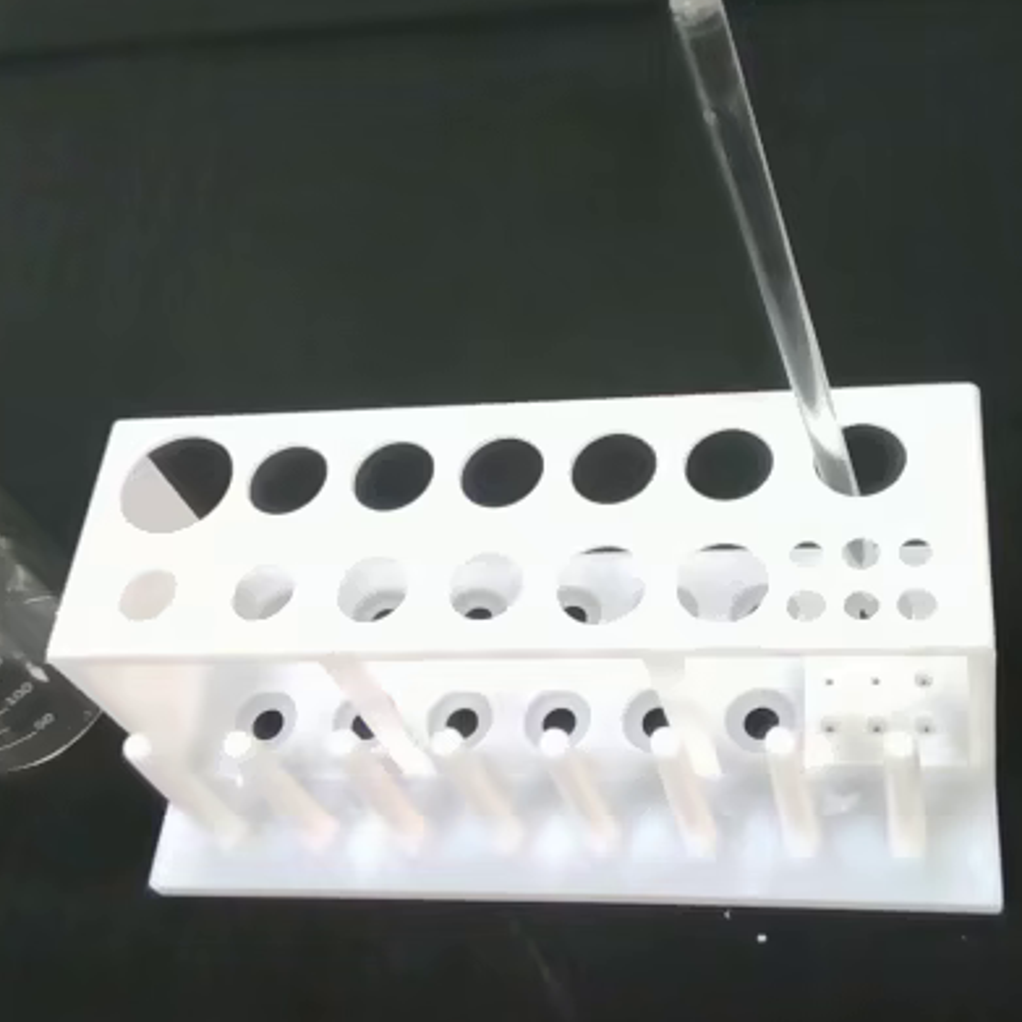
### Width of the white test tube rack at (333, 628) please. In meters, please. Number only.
0.132

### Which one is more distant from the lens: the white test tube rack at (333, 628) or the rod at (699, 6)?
white test tube rack

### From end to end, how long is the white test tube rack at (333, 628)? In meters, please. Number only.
0.225

